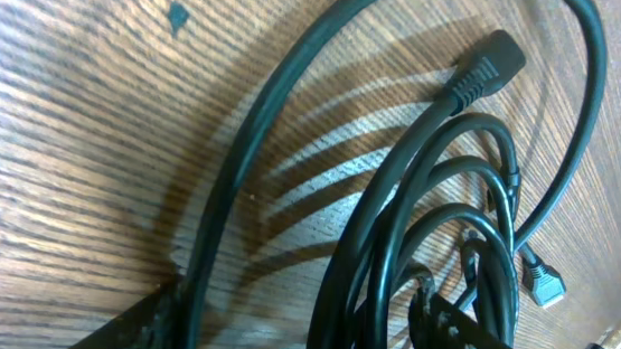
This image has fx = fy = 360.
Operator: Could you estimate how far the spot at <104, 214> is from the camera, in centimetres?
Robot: Roughly 7.8 centimetres from the viewpoint.
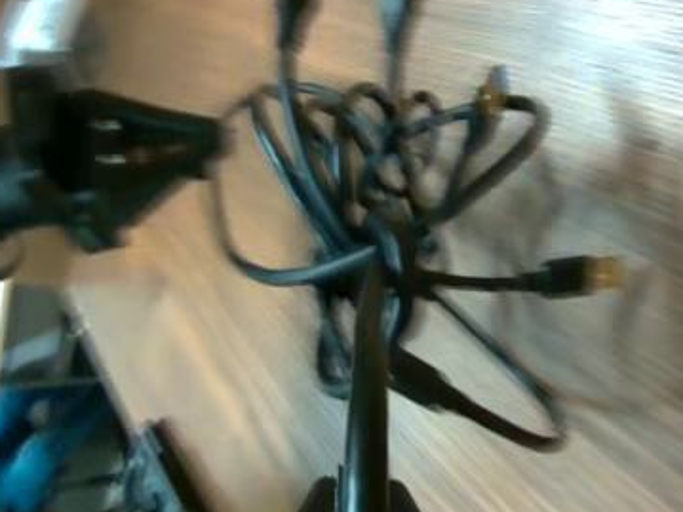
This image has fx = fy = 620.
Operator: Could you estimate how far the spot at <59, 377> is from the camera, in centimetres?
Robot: Roughly 245.1 centimetres from the viewpoint.
